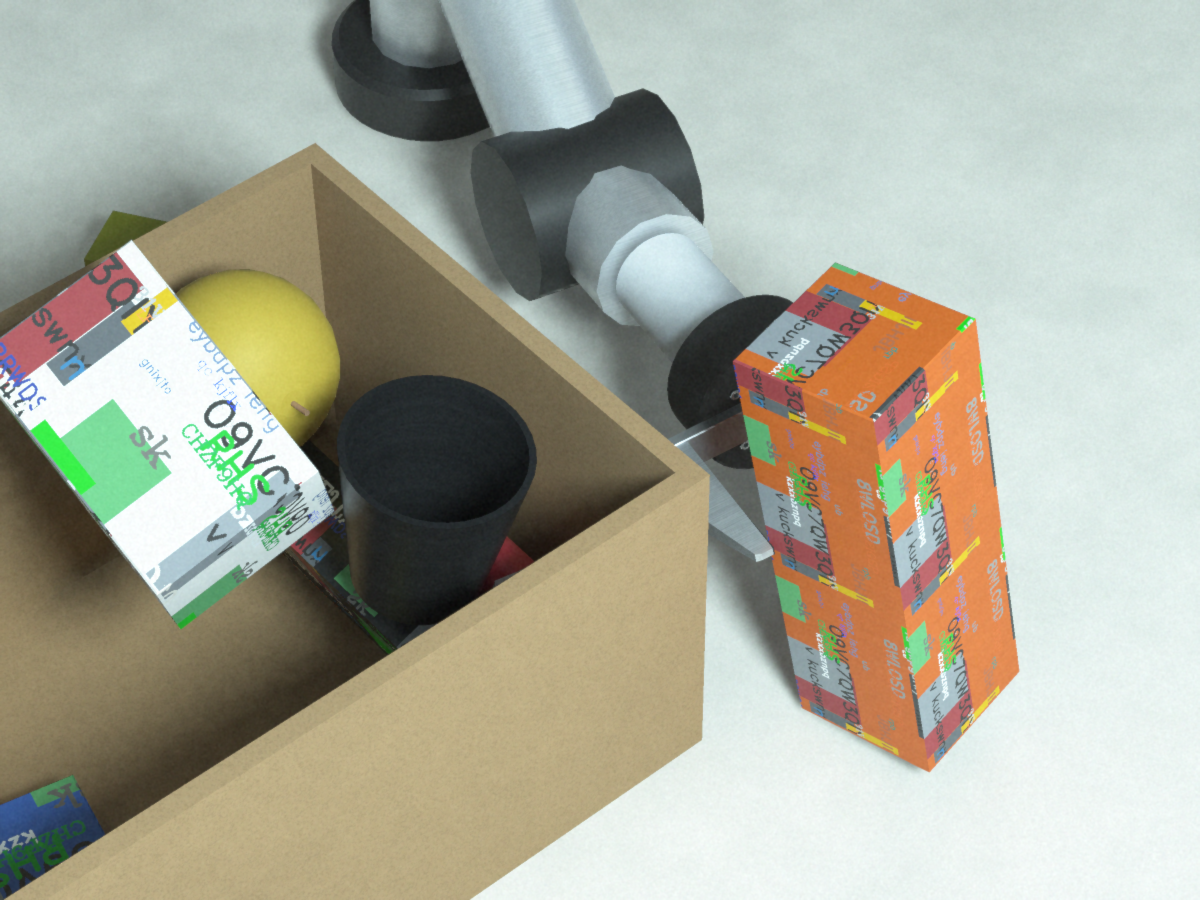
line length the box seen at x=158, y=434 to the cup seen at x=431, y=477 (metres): 0.13
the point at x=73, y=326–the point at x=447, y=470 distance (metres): 0.17
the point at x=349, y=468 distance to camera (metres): 1.22
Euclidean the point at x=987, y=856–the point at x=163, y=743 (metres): 0.36
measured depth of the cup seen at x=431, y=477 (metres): 1.29
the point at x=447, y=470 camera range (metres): 1.29
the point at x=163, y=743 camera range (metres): 1.36
